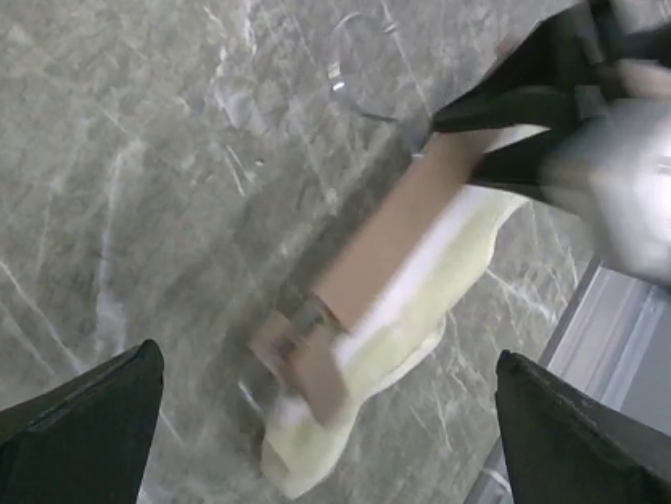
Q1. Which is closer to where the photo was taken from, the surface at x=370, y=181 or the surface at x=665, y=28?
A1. surface at x=665, y=28

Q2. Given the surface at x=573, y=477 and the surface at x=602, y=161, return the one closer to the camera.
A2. surface at x=573, y=477

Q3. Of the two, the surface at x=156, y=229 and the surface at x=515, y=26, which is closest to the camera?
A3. surface at x=156, y=229

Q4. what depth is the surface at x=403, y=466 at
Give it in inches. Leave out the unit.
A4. 15.7

